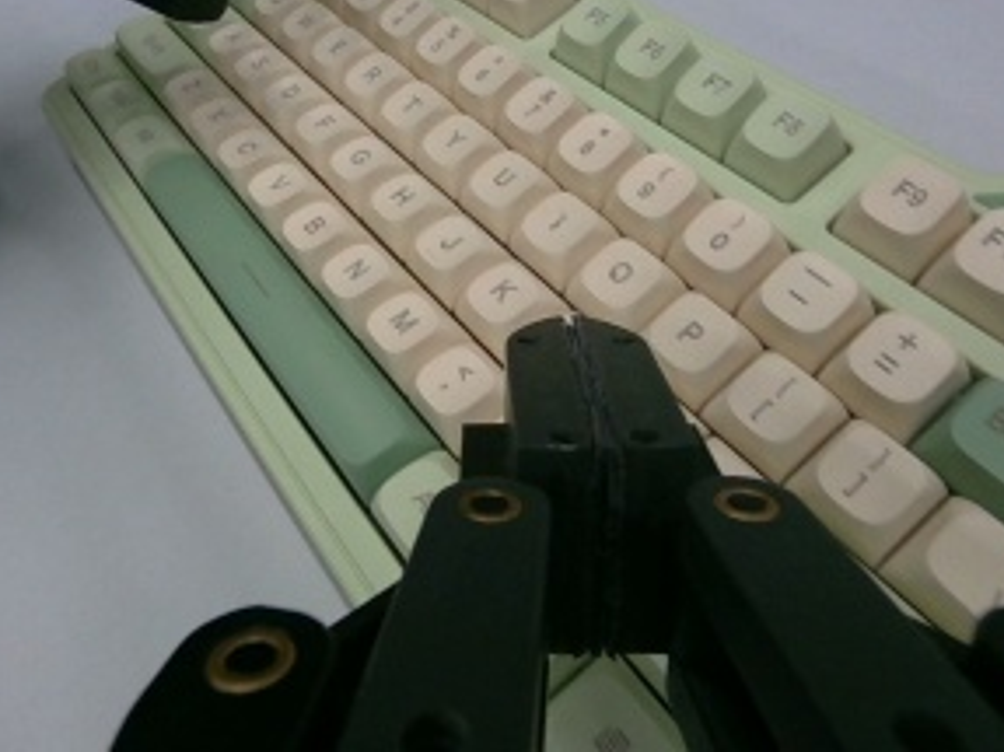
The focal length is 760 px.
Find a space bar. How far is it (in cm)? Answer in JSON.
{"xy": [372, 431], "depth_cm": 14.4}
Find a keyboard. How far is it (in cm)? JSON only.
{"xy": [425, 159], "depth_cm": 18.2}
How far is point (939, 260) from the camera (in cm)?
13.4
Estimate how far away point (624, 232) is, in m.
0.159
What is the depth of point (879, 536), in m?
0.114
